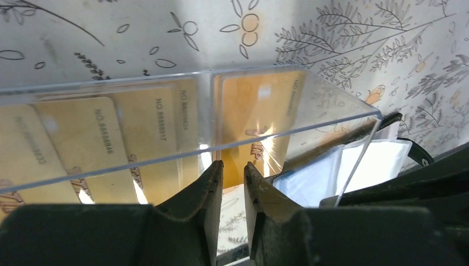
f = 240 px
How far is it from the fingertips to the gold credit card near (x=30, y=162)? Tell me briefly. From the fingertips, the distance to the gold credit card near (x=30, y=162) comes to 3.9 inches.
